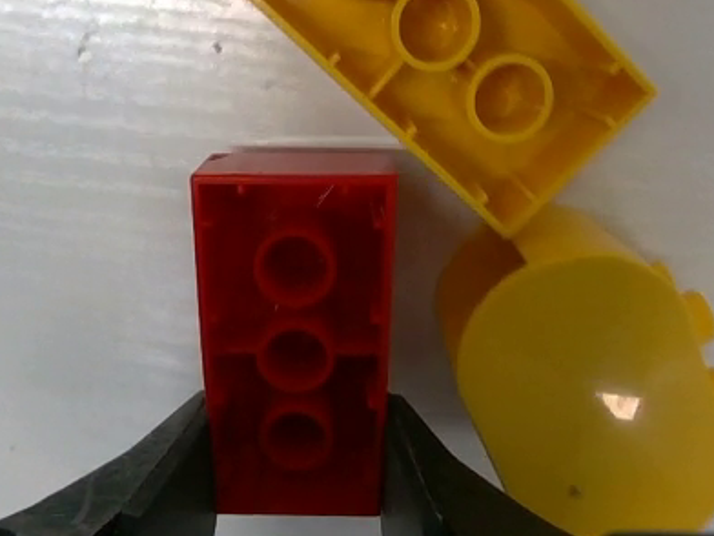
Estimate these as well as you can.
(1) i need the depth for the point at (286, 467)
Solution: Roughly 12.4 cm from the viewpoint.
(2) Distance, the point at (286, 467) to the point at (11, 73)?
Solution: Approximately 8.7 cm.
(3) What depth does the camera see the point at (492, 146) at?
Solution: 11.6 cm from the camera.
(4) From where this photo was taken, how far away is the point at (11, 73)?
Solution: That's 12.9 cm.
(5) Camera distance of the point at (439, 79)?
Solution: I'd say 11.2 cm.
